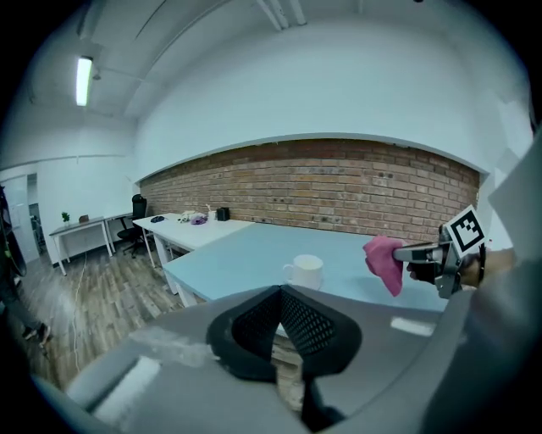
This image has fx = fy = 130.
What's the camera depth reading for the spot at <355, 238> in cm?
68.1 cm

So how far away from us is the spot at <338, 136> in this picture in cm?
60.6 cm

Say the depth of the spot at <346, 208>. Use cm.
77.3 cm

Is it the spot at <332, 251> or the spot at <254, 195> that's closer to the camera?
the spot at <332, 251>

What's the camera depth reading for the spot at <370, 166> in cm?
65.3 cm

